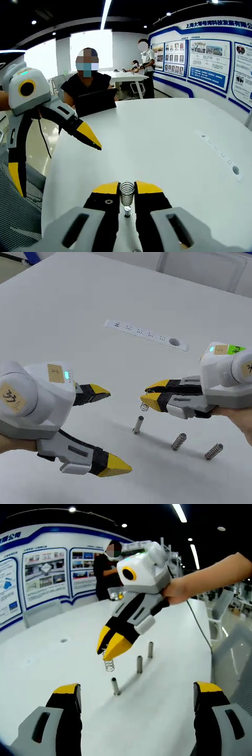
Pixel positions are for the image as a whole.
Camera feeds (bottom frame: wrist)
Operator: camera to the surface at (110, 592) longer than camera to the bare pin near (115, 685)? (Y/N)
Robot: Y
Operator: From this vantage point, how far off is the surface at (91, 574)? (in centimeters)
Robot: 230.2
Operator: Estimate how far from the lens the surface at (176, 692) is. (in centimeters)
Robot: 22.4
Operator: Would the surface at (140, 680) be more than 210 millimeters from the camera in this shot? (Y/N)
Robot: Y
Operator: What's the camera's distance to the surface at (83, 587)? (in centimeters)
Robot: 225.8
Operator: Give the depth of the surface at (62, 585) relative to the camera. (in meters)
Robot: 1.837
